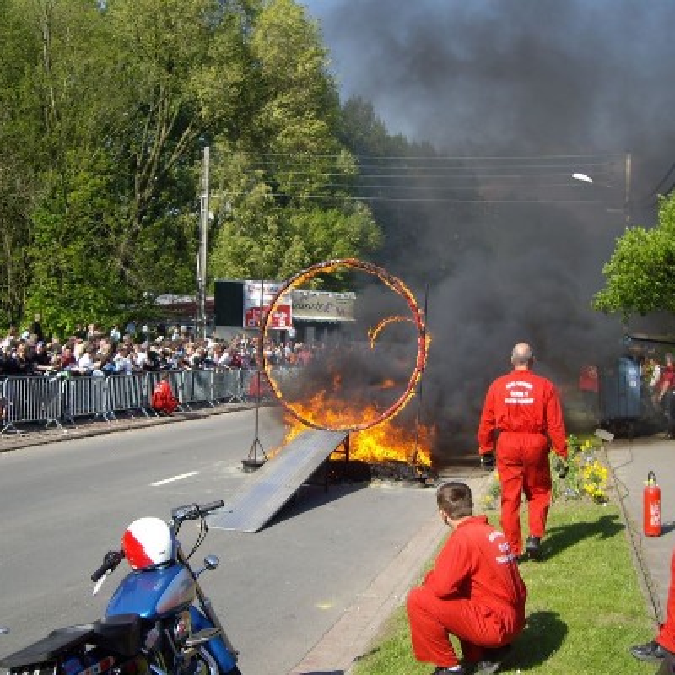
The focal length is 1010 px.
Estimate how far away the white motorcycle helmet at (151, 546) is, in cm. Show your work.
Edges: (121, 543), (175, 543)
Actual size ≈ 23.3 cm
Size in the image = 175 - 121 = 54 px
Depth = focal length · actual size / size in the image = 1010 · 23.3 / 54 = 435.8 cm
